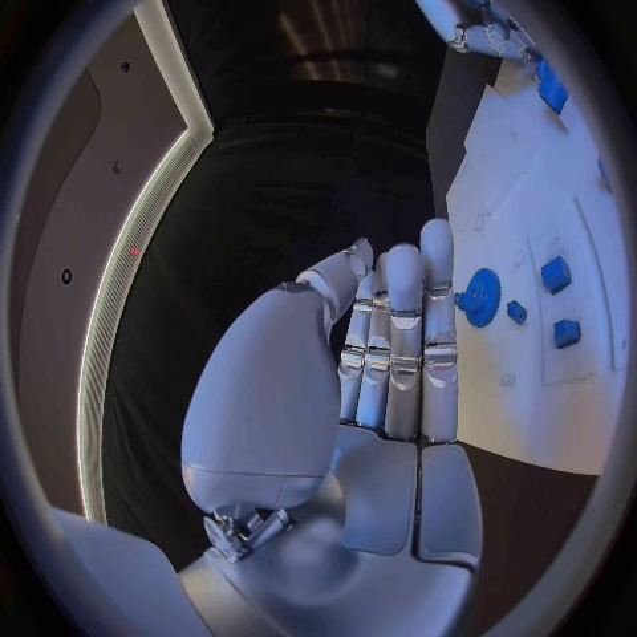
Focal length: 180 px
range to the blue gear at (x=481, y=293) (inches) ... 6.3
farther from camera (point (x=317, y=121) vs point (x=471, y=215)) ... point (x=317, y=121)
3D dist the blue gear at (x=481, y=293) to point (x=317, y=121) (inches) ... 57.0
